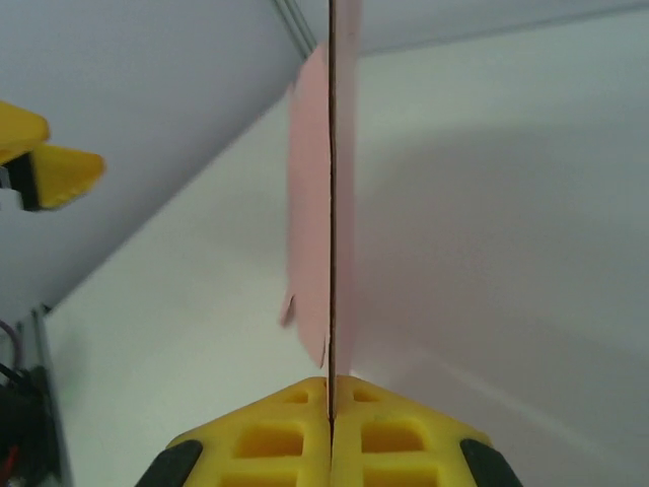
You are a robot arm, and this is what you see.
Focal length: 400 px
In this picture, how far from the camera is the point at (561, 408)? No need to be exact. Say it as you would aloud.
eight inches
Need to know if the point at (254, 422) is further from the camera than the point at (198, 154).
nope
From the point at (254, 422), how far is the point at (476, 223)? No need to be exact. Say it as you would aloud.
eleven inches
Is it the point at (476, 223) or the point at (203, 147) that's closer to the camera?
the point at (476, 223)
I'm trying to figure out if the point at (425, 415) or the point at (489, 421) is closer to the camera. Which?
the point at (425, 415)
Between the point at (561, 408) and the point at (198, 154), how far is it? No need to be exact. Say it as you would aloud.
thirty inches
